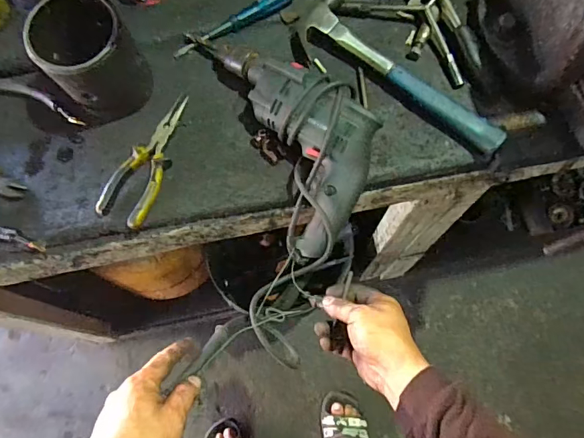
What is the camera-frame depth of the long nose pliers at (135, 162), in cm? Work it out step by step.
Edges: (187, 104), (126, 220)
Physical span parallel to the image plane ≈ 17.6 cm
Apparent span = √((187 - 126)² + (220 - 104)²) = 131 px
Focal length ≈ 450 px
Distance from the camera = focal length × physical span / apparent span = 450 × 17.6 / 131 = 60.5 cm
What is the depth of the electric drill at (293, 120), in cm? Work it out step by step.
Edges: (198, 37), (313, 260)
Physical span parallel to the image plane ≈ 32.0 cm
Apparent span = √((313 - 198)² + (260 - 37)²) = 251 px
Distance from the camera = focal length × physical span / apparent span = 450 × 32.0 / 251 = 57.4 cm
